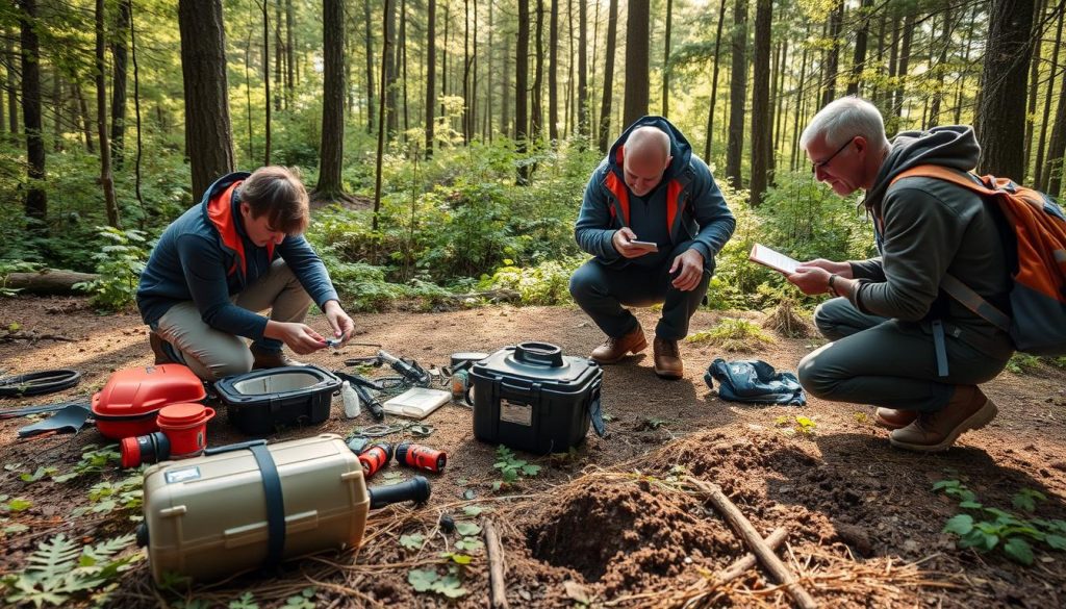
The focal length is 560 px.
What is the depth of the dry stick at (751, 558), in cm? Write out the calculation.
Edges: (722, 582), (787, 531)
Physical size: about 27.2 cm
Size in the image = sqrt((787 - 722)^2 + (582 - 531)^2) = 83 px
Depth = focal length * physical size / size in the image = 560 * 27.2 / 83 = 183.5 cm
